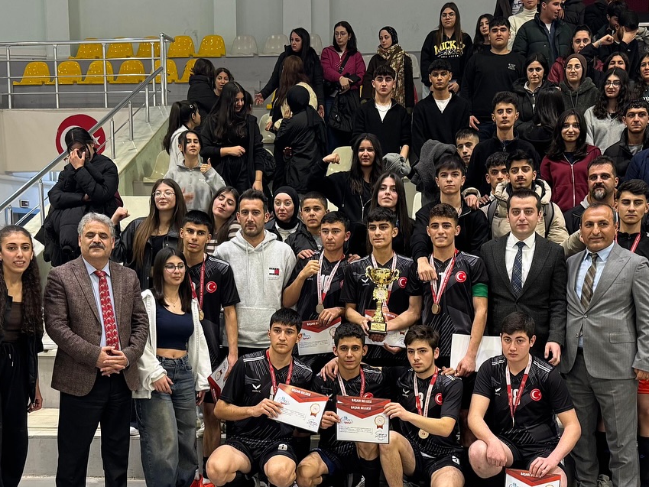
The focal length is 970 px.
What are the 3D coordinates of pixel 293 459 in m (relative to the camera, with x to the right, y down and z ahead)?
(-0.16, 1.13, 5.08)

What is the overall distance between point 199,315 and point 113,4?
406 inches

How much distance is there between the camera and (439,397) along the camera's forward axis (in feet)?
16.3

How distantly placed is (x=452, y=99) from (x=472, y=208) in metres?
1.91

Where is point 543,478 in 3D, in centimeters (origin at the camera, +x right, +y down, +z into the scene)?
(107, 116, 476)

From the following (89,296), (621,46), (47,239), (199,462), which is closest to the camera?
(89,296)

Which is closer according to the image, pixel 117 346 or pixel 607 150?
pixel 117 346

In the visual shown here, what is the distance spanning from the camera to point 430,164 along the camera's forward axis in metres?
6.61

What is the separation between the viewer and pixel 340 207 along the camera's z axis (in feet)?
21.8

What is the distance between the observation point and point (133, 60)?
1298 cm

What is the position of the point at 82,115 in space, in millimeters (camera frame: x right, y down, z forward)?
(-2787, -1473, 11228)

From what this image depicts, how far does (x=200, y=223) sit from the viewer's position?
5371 mm

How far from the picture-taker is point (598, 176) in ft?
18.0

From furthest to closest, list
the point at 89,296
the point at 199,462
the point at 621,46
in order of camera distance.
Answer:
the point at 621,46 > the point at 199,462 > the point at 89,296

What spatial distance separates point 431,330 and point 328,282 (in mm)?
759

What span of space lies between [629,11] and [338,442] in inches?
229

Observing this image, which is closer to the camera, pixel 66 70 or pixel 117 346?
pixel 117 346

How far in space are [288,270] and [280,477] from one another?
47.3 inches

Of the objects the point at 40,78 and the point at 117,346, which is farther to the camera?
the point at 40,78

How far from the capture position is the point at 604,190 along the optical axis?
5506 millimetres

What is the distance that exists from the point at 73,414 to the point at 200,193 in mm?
2553

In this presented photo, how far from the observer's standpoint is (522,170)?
5569 millimetres

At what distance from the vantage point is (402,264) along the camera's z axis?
5340 mm
